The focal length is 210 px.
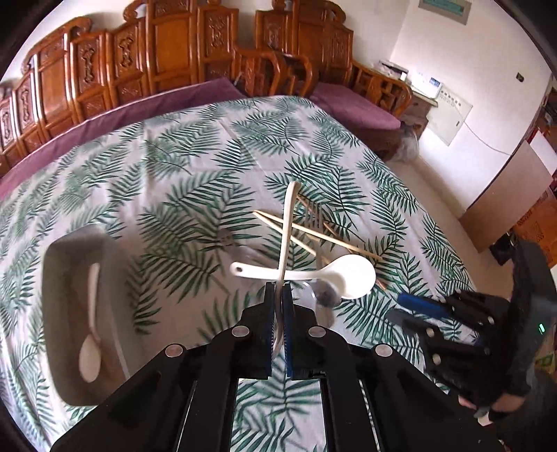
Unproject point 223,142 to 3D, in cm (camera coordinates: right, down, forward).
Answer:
(-10.9, -19.0, 39.0)

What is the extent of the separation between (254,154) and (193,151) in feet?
0.39

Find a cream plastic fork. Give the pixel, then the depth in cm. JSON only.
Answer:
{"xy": [287, 226], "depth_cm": 14.9}

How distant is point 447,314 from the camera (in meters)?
0.15

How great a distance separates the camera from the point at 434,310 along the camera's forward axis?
160mm

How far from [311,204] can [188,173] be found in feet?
0.69

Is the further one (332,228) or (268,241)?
(332,228)

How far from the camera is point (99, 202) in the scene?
0.886 ft

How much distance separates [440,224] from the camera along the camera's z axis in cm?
118.4

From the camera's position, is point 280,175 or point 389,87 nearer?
point 280,175

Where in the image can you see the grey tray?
(69, 250)

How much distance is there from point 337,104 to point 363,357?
102.3cm

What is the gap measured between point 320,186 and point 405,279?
0.676 feet

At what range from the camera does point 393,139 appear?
1.01 m

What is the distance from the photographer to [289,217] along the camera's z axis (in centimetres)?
15.1

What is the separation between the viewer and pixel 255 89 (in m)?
0.73

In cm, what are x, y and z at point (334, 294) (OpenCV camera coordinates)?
(7.0, 7.2, 25.3)

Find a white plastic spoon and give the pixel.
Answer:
(90, 348)

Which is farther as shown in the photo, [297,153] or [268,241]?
[297,153]

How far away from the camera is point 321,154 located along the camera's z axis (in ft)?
1.35
